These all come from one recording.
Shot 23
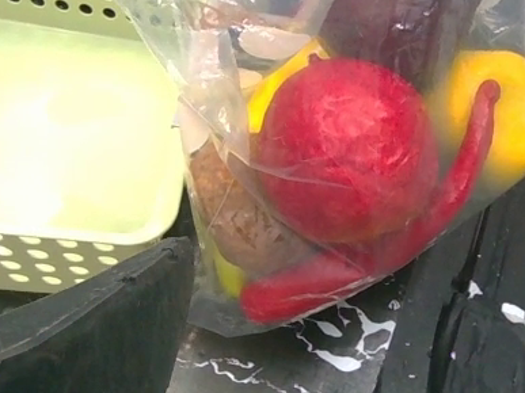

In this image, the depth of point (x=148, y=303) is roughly 129 mm.
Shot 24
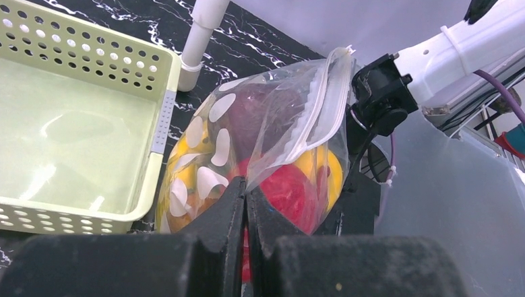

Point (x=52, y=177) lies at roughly 275 mm from the camera.
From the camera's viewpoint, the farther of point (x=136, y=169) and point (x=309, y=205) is point (x=136, y=169).
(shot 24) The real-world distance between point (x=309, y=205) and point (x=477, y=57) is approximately 301 mm.
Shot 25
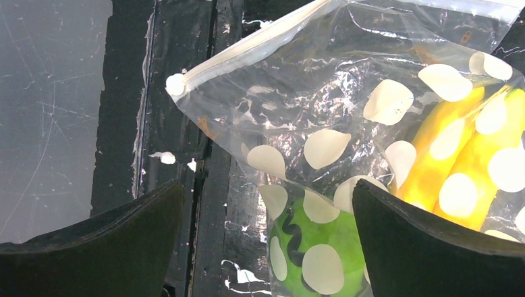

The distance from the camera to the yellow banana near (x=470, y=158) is 188 mm.
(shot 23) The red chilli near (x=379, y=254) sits 236 mm from the camera.
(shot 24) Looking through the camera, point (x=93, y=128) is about 321 mm away.
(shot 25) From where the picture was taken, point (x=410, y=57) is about 157 mm away.
